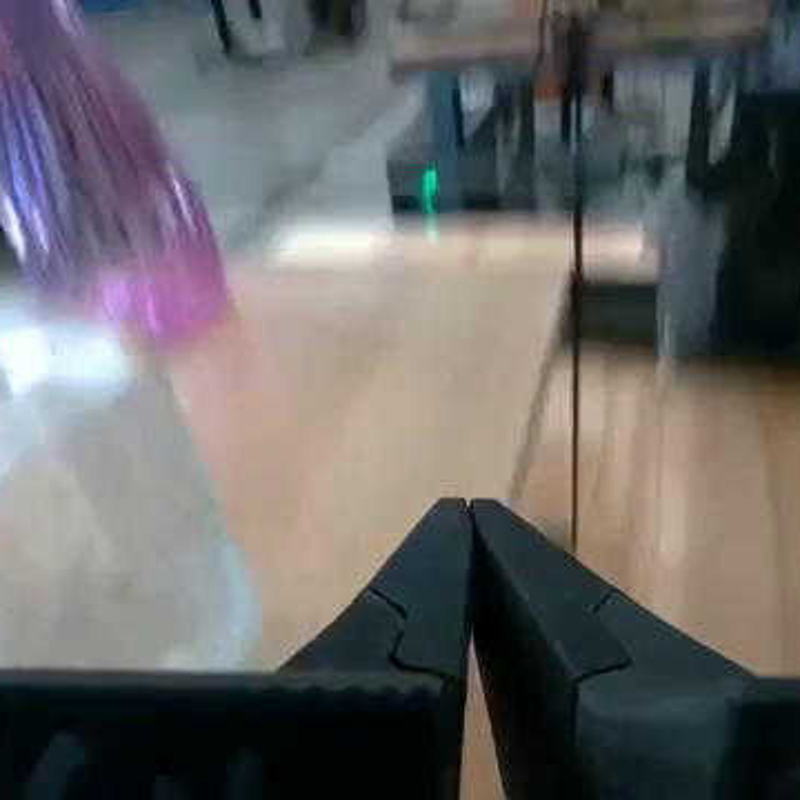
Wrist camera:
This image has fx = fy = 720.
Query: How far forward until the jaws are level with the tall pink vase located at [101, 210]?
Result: 5.5 inches or so.
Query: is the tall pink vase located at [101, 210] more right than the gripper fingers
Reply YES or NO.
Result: NO
